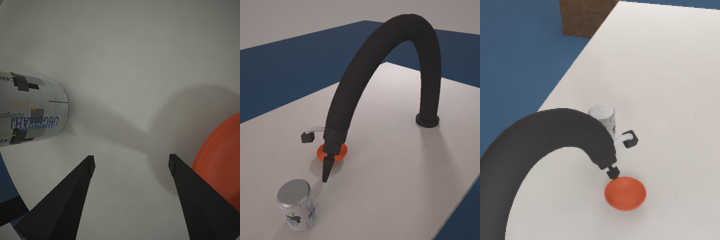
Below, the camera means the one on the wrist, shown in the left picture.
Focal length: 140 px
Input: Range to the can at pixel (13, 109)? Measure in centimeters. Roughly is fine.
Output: 9 cm.
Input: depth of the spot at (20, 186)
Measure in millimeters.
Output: 234 mm.
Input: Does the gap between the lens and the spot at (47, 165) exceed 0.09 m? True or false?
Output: True.
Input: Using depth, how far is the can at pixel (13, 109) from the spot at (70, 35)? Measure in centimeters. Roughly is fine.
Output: 12 cm.
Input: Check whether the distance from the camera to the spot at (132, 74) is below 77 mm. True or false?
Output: False.
